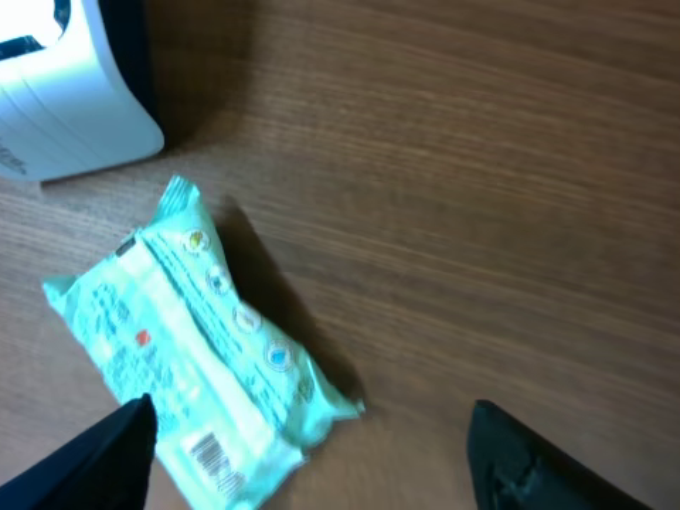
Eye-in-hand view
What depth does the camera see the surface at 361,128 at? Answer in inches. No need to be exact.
It's about 8 inches away.
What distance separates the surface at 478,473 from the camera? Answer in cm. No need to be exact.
Depth: 9 centimeters.
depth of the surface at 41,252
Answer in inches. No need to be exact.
Its depth is about 9 inches.
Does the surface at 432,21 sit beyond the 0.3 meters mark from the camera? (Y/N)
N.
